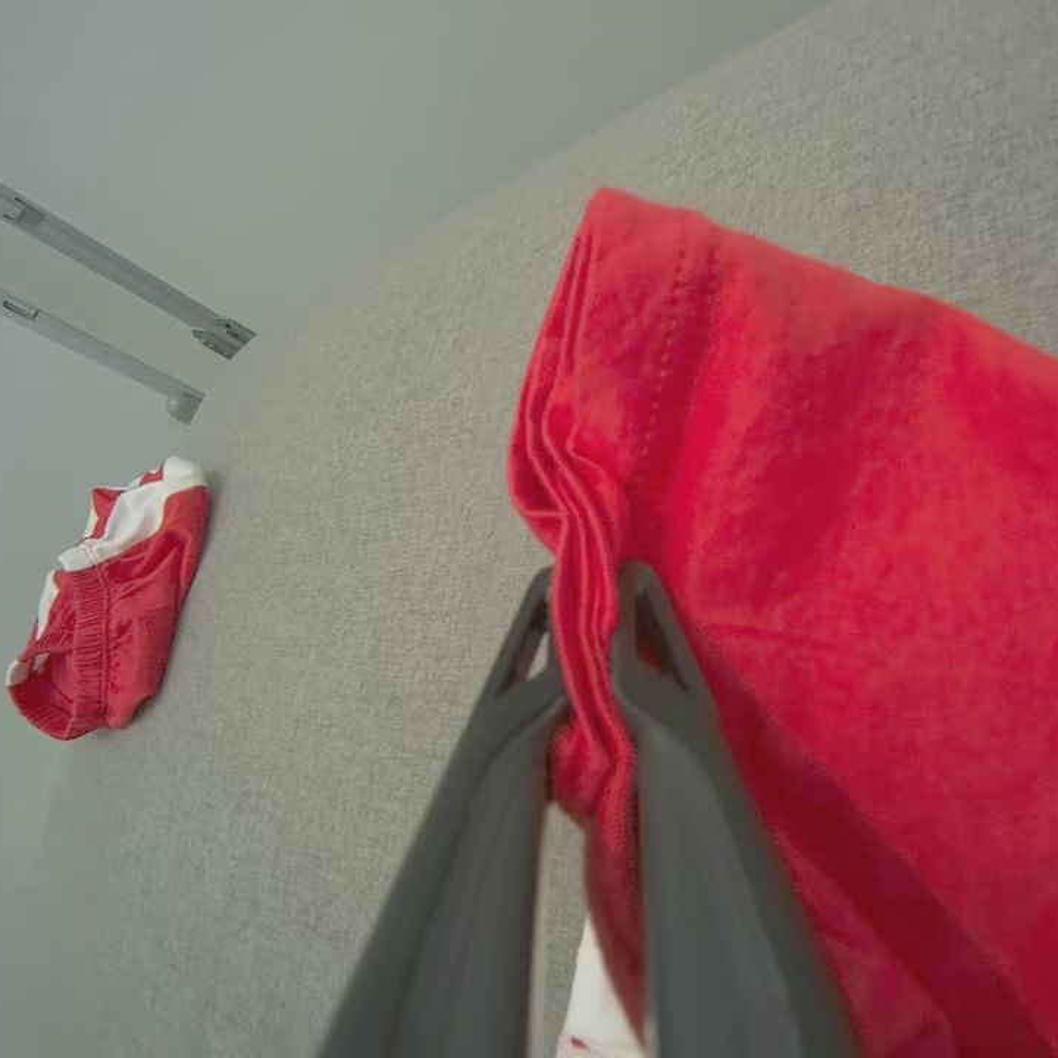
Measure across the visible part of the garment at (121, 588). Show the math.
Physical size ~ 18.3 cm
Opposite edges: (57, 739), (177, 458)
Size in pixels = sqrt((177 - 57)**2 + (739 - 458)**2) = 306 px
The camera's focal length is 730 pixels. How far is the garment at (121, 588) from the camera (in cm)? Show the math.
Depth = focal length * physical size / size in pixels = 730 * 18.3 / 306 = 43.7 cm
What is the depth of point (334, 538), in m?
0.341
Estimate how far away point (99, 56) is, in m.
0.682
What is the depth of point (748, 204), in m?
0.266
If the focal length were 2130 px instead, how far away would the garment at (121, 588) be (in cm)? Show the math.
Depth = focal length * physical size / size in pixels = 2130 * 18.3 / 306 = 127.4 cm
